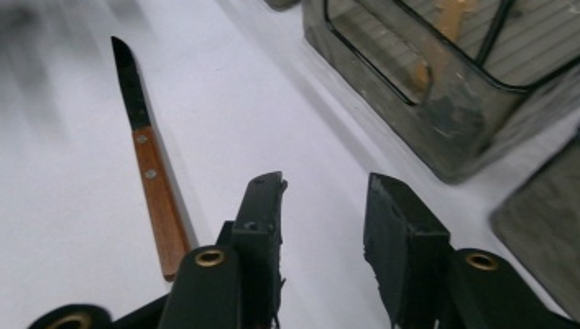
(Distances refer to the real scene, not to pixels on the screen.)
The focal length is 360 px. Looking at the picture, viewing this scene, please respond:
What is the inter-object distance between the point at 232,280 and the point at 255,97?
18.2 cm

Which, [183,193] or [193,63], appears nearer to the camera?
[183,193]

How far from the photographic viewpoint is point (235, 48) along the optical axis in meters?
0.26

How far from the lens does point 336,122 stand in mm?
217

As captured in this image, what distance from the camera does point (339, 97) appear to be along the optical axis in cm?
22.7

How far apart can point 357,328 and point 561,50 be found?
216mm

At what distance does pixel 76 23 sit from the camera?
0.973 feet

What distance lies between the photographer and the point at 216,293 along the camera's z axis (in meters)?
0.06

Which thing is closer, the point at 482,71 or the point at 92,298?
the point at 482,71

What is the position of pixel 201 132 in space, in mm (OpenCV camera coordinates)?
(-56, -20, 225)

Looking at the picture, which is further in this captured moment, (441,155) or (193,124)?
(193,124)

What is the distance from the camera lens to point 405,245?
69mm

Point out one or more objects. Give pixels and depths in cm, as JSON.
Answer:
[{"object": "knife", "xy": [150, 175], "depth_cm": 20.2}]

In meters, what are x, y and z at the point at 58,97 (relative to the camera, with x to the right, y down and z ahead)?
(-0.166, -0.048, 0.255)

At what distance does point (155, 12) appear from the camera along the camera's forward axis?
0.959 feet

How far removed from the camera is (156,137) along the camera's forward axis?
0.745 ft

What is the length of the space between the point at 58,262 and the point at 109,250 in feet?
0.09

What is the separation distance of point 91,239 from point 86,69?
0.14 metres
